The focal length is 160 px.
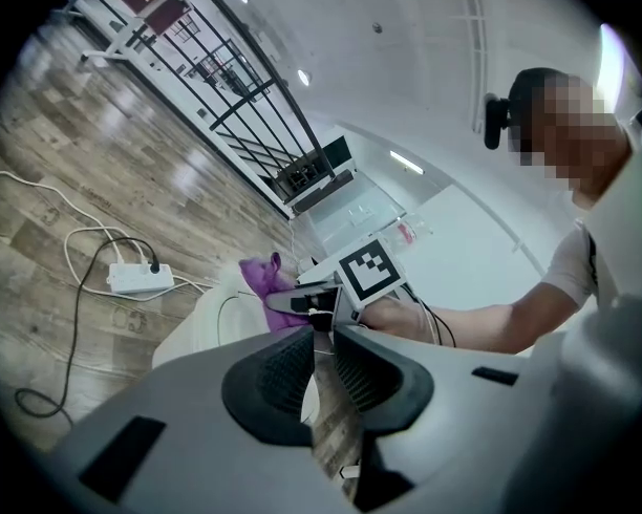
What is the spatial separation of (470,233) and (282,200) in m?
2.44

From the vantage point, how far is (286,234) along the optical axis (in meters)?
2.01

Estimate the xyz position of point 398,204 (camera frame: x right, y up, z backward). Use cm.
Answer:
(202.2, 137.8, -379.2)

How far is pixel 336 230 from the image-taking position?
4.24 metres

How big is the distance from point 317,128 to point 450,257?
463.5 cm

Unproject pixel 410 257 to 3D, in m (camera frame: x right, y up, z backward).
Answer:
(0.816, -0.010, -1.337)

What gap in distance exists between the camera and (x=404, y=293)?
69.1cm

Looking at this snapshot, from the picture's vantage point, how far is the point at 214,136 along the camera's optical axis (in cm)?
125.6

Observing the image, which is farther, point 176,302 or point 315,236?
point 315,236

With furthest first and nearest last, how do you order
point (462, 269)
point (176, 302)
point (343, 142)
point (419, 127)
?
point (343, 142)
point (419, 127)
point (462, 269)
point (176, 302)

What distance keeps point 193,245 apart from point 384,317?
2.722 feet

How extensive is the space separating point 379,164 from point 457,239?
3777 millimetres

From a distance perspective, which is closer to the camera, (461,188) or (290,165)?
(461,188)

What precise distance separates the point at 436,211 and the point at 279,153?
3.04m

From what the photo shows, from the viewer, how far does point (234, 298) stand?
9.37 inches

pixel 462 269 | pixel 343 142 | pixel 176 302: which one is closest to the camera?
pixel 176 302

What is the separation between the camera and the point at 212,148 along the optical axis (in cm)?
124.8

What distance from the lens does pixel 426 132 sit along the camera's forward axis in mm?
1841

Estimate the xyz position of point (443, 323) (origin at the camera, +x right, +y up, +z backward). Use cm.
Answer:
(15.1, -8.5, -16.2)

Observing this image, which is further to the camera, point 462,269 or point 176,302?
point 462,269

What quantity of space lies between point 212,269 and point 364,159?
523.8cm

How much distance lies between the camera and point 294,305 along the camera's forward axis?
7.93 inches

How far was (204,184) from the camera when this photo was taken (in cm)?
91.8
